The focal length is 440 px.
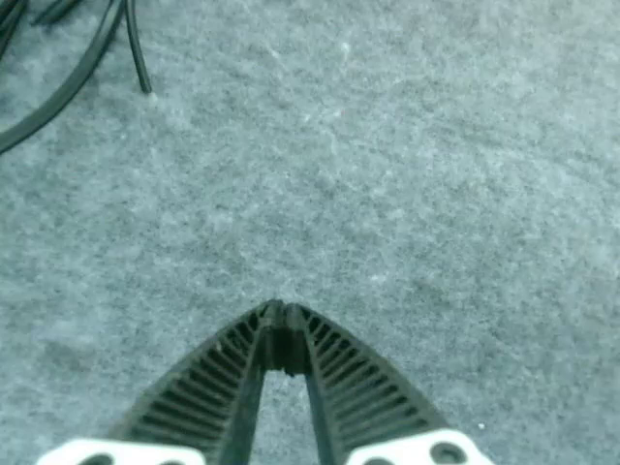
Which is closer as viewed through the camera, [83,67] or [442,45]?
[83,67]

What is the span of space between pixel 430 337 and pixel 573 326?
6.0 cm

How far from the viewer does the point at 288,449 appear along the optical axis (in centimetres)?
14.0

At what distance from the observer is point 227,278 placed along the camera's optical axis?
0.485 ft

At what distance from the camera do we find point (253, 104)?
0.164 meters

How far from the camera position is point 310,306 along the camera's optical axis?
0.152 m

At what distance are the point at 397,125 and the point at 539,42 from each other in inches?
3.37

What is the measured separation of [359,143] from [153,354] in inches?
4.11

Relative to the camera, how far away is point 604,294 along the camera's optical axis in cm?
17.5

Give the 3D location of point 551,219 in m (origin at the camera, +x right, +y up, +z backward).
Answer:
(0.094, 0.006, -0.178)

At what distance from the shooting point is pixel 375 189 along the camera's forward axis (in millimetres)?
166

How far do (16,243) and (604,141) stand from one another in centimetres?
23.3

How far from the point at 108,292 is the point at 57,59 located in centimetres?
8.5

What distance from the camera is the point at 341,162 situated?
166mm

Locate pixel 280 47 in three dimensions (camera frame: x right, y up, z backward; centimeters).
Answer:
(-1.6, 7.3, -17.2)

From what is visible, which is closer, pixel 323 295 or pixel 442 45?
pixel 323 295

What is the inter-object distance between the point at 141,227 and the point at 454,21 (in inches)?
6.17

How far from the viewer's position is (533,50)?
19.8 centimetres

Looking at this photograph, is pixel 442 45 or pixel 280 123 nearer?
pixel 280 123

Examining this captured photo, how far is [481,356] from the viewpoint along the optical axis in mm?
161

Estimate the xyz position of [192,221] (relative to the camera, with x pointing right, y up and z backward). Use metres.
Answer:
(-0.044, 0.004, -0.150)
